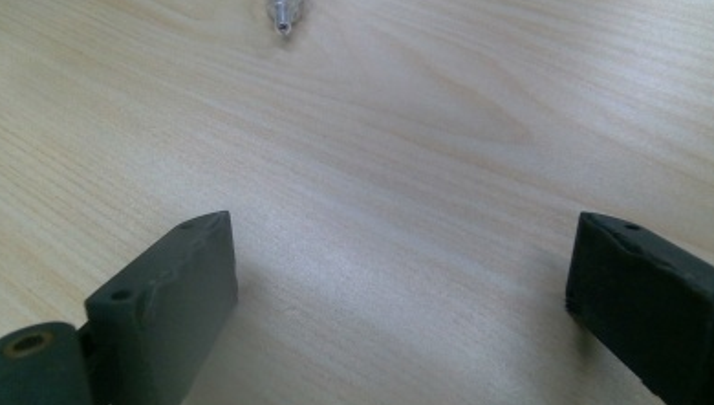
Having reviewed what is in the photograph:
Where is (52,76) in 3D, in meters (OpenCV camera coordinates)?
(-0.106, -0.044, 0.140)

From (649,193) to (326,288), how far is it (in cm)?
9.6

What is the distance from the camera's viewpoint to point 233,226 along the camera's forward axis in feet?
0.367

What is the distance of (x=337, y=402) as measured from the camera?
89 mm

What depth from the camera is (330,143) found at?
0.123m

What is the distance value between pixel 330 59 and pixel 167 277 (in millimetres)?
100

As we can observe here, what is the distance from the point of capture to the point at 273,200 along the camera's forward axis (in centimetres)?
11.4

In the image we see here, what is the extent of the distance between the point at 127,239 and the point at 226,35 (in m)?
0.082

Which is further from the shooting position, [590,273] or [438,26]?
[438,26]

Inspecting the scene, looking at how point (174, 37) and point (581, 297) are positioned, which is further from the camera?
point (174, 37)

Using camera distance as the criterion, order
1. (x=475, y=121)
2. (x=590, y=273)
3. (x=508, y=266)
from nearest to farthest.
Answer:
(x=590, y=273) < (x=508, y=266) < (x=475, y=121)

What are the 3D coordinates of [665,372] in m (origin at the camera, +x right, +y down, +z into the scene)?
(0.050, 0.028, 0.062)

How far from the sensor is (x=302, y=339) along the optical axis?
0.314ft

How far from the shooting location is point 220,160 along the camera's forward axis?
121mm

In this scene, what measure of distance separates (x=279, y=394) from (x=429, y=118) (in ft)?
0.294

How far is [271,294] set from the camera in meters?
0.101

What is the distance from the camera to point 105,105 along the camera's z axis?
0.133 m

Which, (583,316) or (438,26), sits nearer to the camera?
(583,316)

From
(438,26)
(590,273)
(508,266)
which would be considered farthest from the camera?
(438,26)

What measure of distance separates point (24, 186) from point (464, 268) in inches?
5.09

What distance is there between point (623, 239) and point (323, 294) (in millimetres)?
67

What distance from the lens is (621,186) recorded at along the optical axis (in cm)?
11.3

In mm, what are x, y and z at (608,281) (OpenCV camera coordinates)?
(49, 15, 75)
